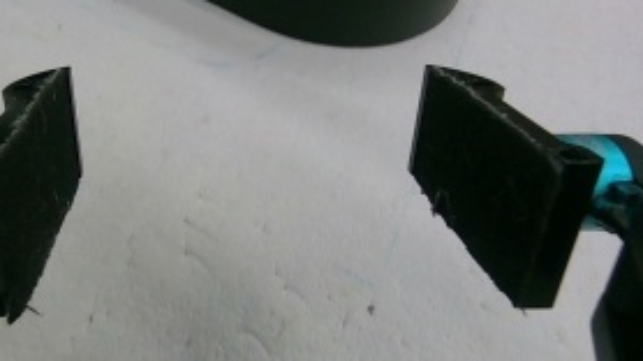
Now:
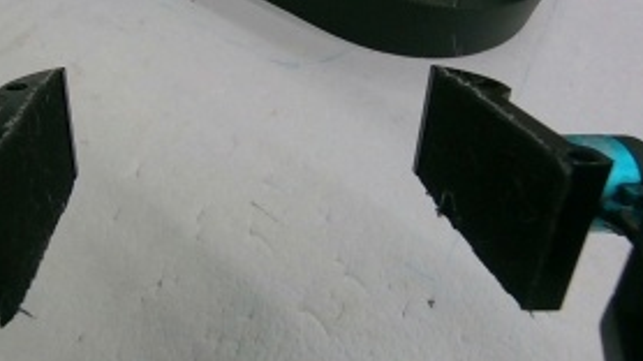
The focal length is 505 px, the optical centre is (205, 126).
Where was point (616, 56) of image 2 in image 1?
[542, 33]
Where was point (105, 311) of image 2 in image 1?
[32, 356]
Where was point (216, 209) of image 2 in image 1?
[147, 230]
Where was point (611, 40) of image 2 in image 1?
[537, 17]
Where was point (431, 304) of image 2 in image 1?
[371, 310]
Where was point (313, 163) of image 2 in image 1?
[247, 170]
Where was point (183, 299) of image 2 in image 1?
[116, 334]
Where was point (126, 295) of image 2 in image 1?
[54, 335]
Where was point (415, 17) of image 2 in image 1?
[344, 8]
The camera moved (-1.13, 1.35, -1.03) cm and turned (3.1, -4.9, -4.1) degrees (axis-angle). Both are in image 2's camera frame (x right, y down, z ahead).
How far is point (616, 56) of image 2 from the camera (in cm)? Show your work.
In image 1: (542, 33)
Lens distortion: small
Without the rotation = (542, 33) rotated by (-3.1, 4.9, 4.1) degrees = (611, 83)
Disparity in y = 83 - 56 = 27 px
Pixels from centre = 83 - 126 = -43 px
Depth = (focal length * move down - pixels from centre * move ahead) / disparity = (505 * 1.35 - (-43) * (-1.03)) / 27 = (681.75 - 44.29) / 27 = 637.46 / 27 = 23.6 cm
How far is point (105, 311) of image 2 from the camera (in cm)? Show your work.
In image 1: (32, 356)
Lens distortion: small
Without the rotation = (32, 356) rotated by (-3.1, 4.9, 4.1) degrees = (58, 372)
Disparity in y = 372 - 311 = 61 px
Pixels from centre = 372 - 126 = 246 px
Depth = (focal length * move down - pixels from centre * move ahead) / disparity = (505 * 1.35 - 246 * (-1.03)) / 61 = (681.75 - (-253.38)) / 61 = 935.13 / 61 = 15.3 cm
